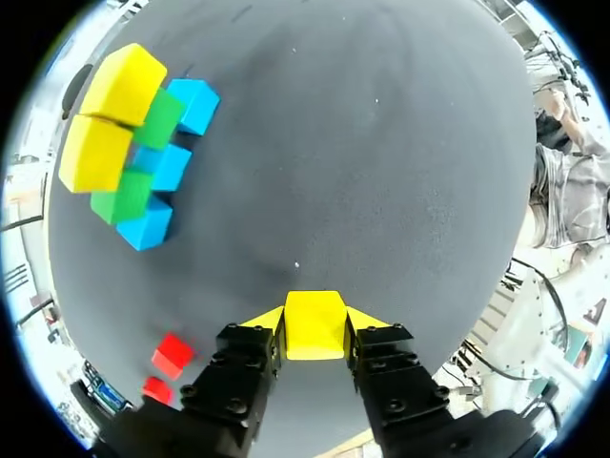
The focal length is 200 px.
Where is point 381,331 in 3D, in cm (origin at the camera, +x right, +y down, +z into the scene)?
(2.8, 4.1, 7.3)

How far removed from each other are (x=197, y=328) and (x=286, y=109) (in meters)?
0.19

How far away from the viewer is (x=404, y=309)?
145 mm

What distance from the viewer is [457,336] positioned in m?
0.16

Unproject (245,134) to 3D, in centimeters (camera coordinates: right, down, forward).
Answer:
(-4.6, -6.6, 11.6)

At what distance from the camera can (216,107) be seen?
0.11m

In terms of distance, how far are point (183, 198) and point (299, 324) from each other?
115 millimetres

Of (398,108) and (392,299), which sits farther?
(392,299)

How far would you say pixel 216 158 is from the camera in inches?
4.64

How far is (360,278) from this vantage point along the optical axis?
0.14 m

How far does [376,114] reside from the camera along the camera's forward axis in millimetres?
119

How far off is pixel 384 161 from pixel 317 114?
0.06 metres

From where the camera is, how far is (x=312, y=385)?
15.5 cm

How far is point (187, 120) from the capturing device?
0.292 feet

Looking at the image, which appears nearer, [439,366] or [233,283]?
[233,283]

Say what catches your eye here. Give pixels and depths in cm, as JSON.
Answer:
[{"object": "small yellow cube", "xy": [315, 324], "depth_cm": 9.3}]

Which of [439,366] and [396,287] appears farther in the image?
[439,366]
